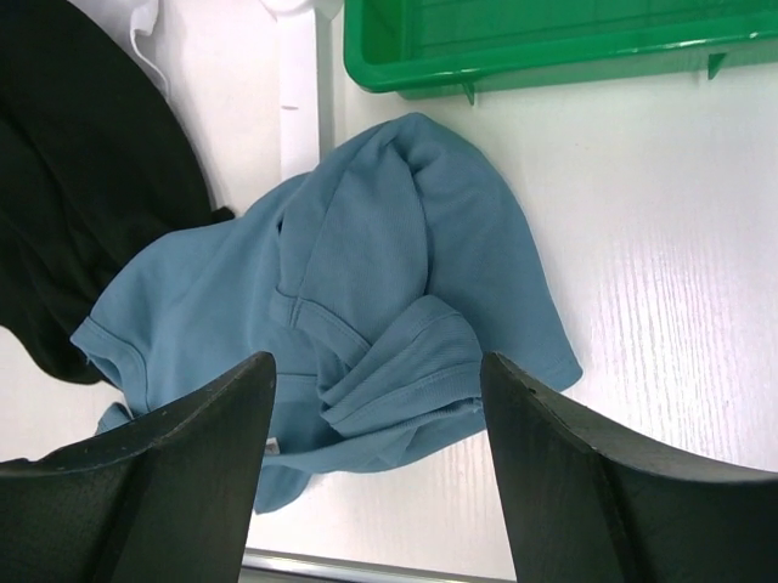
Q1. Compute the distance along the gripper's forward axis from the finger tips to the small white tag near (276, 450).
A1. The forward offset of the small white tag near (276, 450) from the gripper's fingertips along the gripper's pointing direction is 4.0 cm.

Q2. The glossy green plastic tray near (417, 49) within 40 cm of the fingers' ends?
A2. Yes.

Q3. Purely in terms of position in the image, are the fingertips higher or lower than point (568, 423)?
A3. The fingertips are higher in the image.

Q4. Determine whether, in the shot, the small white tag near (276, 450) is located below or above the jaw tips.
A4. In the shot, the small white tag near (276, 450) is below the jaw tips.

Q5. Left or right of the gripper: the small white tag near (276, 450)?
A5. The side of the gripper that the small white tag near (276, 450) is on is the left.

